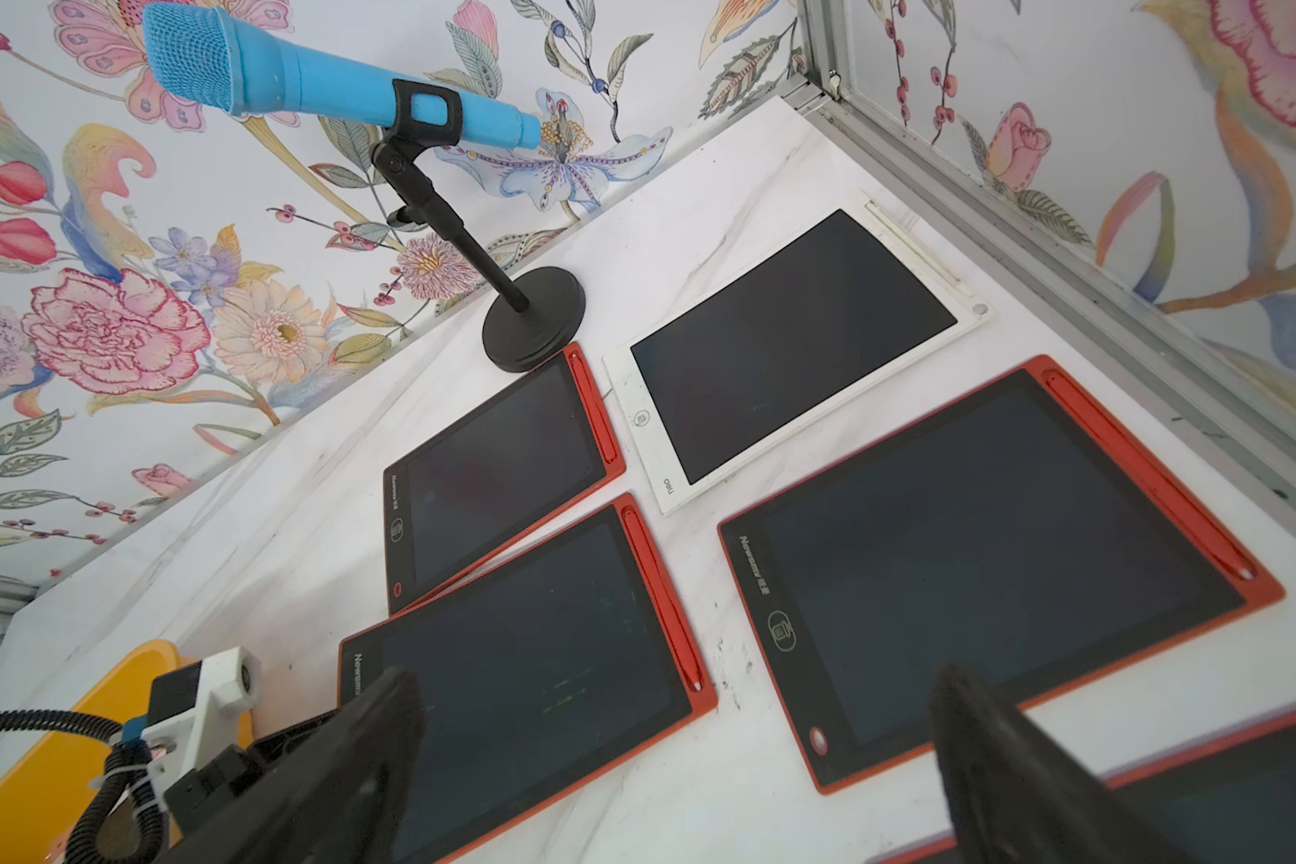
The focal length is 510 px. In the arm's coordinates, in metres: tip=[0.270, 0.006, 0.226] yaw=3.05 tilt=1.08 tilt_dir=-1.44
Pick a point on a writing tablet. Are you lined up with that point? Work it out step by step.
Writing tablet: at (526, 456)
Spot straight below the gripper: (834, 750)
Error right in the picture ≈ -0.219 m
Error up in the picture ≈ 0.200 m
Picture right, in the arm's axes = (cos(yaw), sin(yaw)) = (cos(3.05), sin(3.05)) = (-0.996, 0.091)
Picture up, in the arm's axes = (-sin(yaw), cos(yaw)) = (-0.091, -0.996)
Move = error right · picture right + error up · picture up = -0.219 · (-0.996, 0.091) + 0.200 · (-0.091, -0.996) = (0.200, -0.219) m
Target = tip + move = (0.270, 0.006) + (0.200, -0.219) = (0.470, -0.213) m
Distance to move = √(0.200² + (-0.219)²) = 0.297 m
Lined up (within 0.02 m)? 0.297 ≥ 0.02, so no
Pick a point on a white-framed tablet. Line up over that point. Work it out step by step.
White-framed tablet: at (846, 304)
Spot straight below the gripper: (834, 750)
Error right in the picture ≈ 0.053 m
Error up in the picture ≈ 0.264 m
Picture right, in the arm's axes = (cos(yaw), sin(yaw)) = (cos(3.05), sin(3.05)) = (-0.996, 0.091)
Picture up, in the arm's axes = (-sin(yaw), cos(yaw)) = (-0.091, -0.996)
Move = error right · picture right + error up · picture up = 0.053 · (-0.996, 0.091) + 0.264 · (-0.091, -0.996) = (-0.077, -0.258) m
Target = tip + move = (0.270, 0.006) + (-0.077, -0.258) = (0.193, -0.252) m
Distance to move = √((-0.077)² + (-0.258)²) = 0.269 m
Lined up before moving (within 0.02 m)? 0.269 ≥ 0.02, so no
